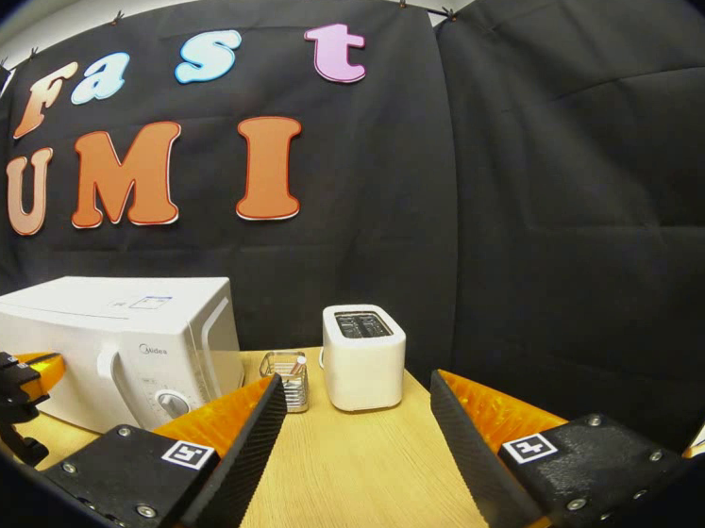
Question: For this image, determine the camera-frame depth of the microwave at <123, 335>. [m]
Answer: 0.247 m.

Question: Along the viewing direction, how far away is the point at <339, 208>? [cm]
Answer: 73.5 cm.

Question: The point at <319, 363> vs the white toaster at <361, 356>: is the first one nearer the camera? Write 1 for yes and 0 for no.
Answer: 0

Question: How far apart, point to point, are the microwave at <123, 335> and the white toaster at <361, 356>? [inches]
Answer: 12.6 in.

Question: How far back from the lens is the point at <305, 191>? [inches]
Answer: 27.9 in.

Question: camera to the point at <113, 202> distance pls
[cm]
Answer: 57.2 cm.

